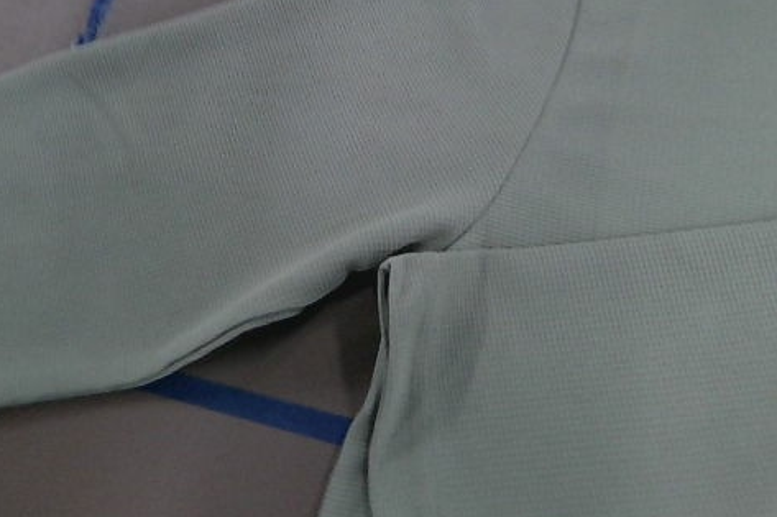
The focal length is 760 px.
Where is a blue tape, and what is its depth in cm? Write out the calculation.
Pixel: (311, 422)
Endpoints: (157, 380), (346, 432)
Apparent size = √((346 − 157)² + (432 − 380)²) = 196 px
True size ≈ 7.4 cm
Depth = focal length × true size ÷ apparent size = 760 × 7.4 ÷ 196 = 28.7 cm
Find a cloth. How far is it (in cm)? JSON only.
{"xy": [567, 110], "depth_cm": 31.5}
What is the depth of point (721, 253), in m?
0.280
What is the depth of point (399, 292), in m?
0.290
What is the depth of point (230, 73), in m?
0.345
